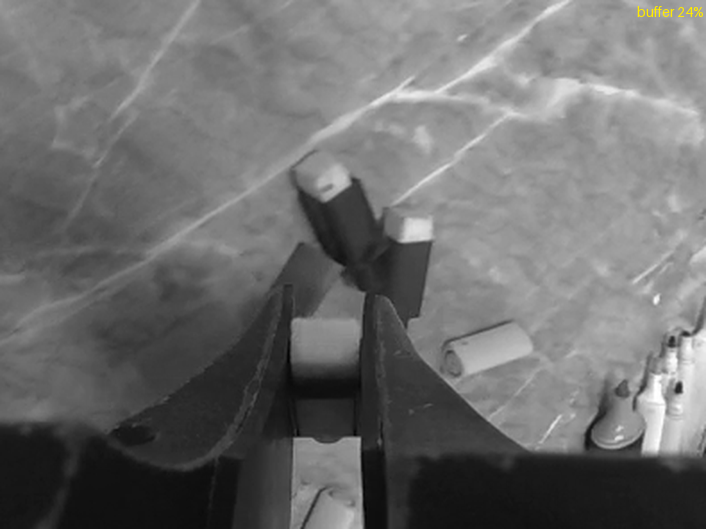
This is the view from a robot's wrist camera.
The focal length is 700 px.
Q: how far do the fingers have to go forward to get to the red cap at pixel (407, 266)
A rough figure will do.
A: around 31 mm
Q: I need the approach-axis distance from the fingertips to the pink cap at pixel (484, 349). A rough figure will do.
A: around 33 mm
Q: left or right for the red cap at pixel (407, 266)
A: right
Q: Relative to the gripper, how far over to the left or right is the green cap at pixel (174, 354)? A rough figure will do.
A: 38 mm left
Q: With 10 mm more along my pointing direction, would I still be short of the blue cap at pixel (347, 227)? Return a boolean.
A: true
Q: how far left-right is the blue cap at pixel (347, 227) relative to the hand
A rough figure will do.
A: 1 mm right
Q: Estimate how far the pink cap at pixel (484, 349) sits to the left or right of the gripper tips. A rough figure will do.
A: 44 mm right
